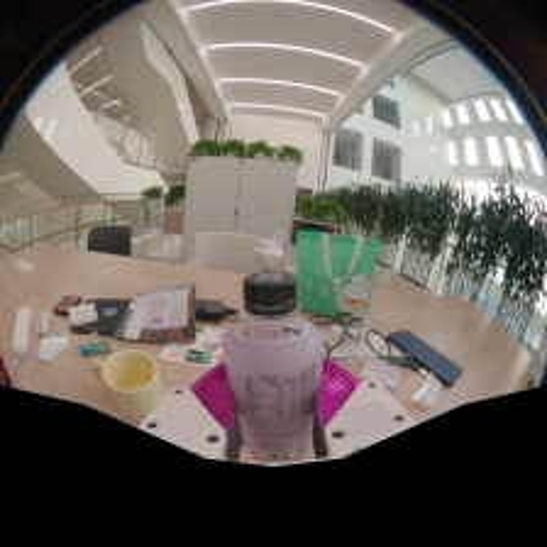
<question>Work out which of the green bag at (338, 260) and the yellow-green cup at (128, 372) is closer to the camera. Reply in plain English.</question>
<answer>Of the green bag at (338, 260) and the yellow-green cup at (128, 372), the camera is closer to the yellow-green cup.</answer>
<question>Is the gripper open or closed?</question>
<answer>Open, around a bottle</answer>
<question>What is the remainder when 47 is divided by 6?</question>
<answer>The remainder when 47 is divided by 6 is 5.</answer>
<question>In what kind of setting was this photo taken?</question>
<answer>A bright, modern indoor space</answer>
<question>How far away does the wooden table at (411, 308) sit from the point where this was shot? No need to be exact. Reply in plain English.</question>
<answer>In camera coordinates, the wooden table at (411, 308) has a depth of 798 millimetres.</answer>
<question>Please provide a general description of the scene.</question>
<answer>A bottle with a dark cap stands in front of the camera between the magenta parts of a gripper, above a table holding a pale yellow mug, a green bag, cables, papers and other small items. Chairs, a white cabinet and many green plants are visible behind the table. Curved strips of light run across the ceiling.</answer>
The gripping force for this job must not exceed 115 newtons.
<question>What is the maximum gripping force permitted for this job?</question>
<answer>115 newtons</answer>
